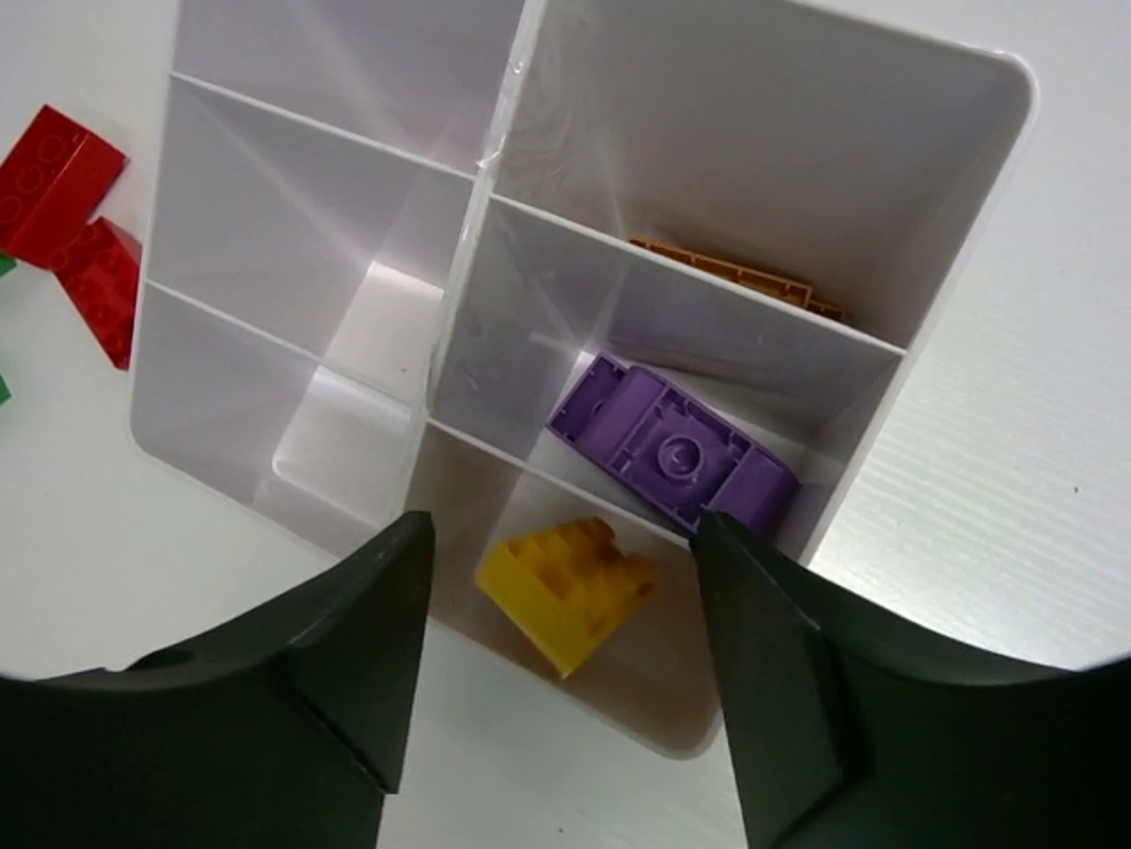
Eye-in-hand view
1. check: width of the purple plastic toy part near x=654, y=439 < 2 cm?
No.
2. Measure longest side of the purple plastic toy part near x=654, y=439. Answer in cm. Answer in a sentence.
The estimated length of the purple plastic toy part near x=654, y=439 is 7.6 cm.
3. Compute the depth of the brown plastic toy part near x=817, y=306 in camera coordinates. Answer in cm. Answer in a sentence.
The depth at the brown plastic toy part near x=817, y=306 is 23.0 cm.
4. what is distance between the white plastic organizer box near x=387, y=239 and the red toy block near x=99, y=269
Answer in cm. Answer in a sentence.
The direct distance between the white plastic organizer box near x=387, y=239 and the red toy block near x=99, y=269 works out to 13.9 cm.
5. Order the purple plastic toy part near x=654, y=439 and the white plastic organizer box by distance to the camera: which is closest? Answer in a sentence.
Of the purple plastic toy part near x=654, y=439 and the white plastic organizer box, the lower depth value goes to the purple plastic toy part.
